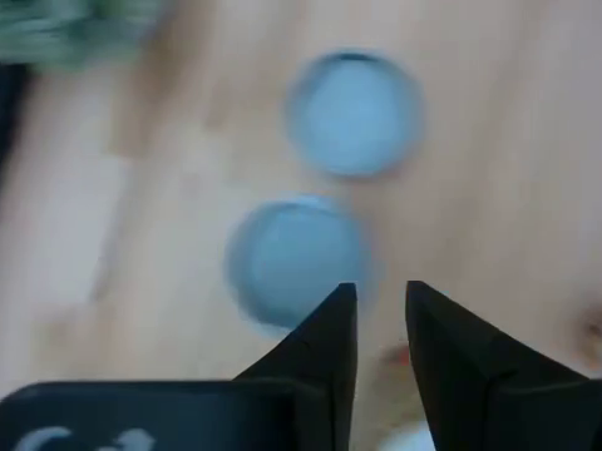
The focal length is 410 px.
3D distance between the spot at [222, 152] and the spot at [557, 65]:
247 mm
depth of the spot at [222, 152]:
317 mm
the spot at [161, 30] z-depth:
323 mm
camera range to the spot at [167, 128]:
323 mm
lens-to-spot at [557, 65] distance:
261 mm
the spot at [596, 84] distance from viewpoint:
277 mm
